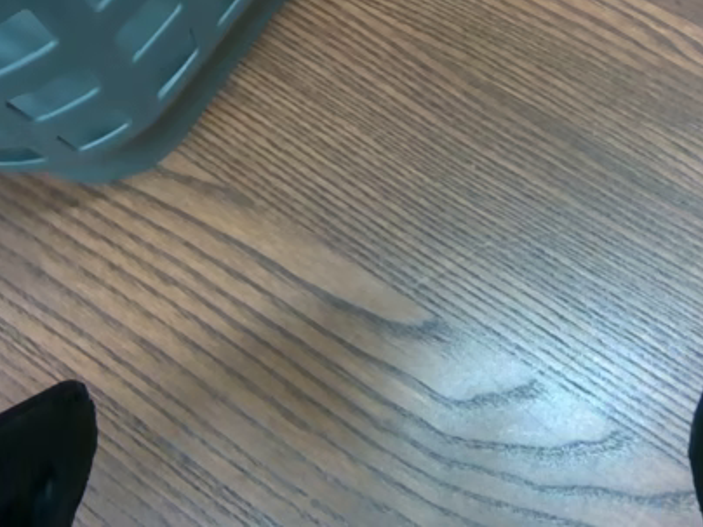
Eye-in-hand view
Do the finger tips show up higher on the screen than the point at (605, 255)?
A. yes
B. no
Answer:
B
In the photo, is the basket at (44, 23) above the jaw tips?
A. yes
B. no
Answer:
A
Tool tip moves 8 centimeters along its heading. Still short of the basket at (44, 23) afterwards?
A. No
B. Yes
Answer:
A
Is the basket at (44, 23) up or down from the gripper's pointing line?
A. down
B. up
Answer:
B
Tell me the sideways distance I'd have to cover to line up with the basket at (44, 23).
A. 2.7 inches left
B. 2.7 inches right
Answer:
A
